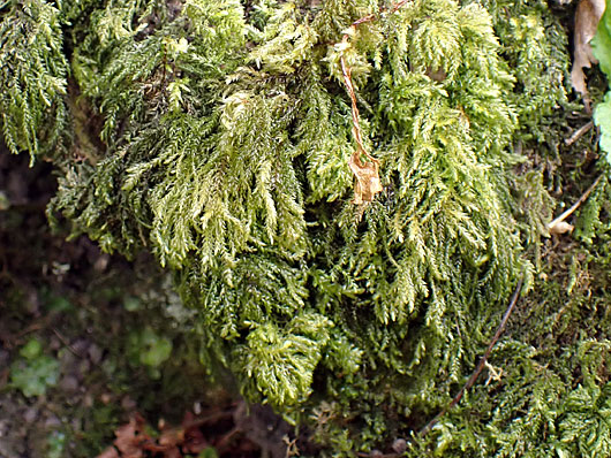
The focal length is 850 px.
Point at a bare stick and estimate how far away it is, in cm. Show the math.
Location: (479, 363)
Opposite edges: (424, 435), (522, 280)
Span in the image = sqrt((522 - 424)**2 + (435 - 280)**2) = 183 px
Physical span ~ 3.5 cm
Depth = focal length * physical span / span in the image = 850 * 3.5 / 183 = 16.3 cm
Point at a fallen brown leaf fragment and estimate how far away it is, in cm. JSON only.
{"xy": [585, 39], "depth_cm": 16.9}
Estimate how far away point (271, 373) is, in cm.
15.3
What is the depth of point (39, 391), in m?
0.22
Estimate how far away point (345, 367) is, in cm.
15.9
